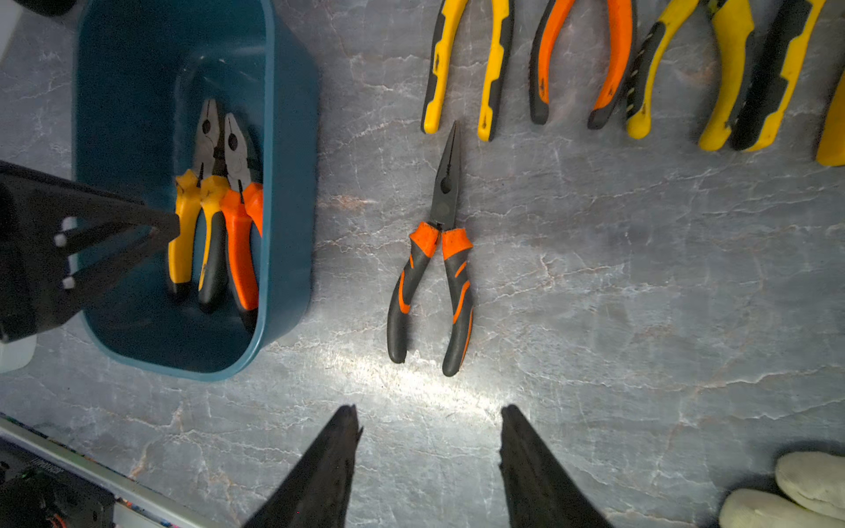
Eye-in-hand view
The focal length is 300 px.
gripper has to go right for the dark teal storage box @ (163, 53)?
No.
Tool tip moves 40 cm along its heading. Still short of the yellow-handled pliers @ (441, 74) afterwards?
No.
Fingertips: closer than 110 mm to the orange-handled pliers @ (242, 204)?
No.
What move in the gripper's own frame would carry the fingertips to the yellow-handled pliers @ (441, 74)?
Go 0.9 cm to the right, 10.1 cm up and 16.5 cm forward.
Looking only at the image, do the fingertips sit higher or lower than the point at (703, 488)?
The fingertips are higher in the image.
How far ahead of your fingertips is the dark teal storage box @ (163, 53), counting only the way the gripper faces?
About 21.8 cm, forward only.
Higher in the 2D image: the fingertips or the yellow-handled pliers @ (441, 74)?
In the 2D image, the yellow-handled pliers @ (441, 74) appears higher than the fingertips.
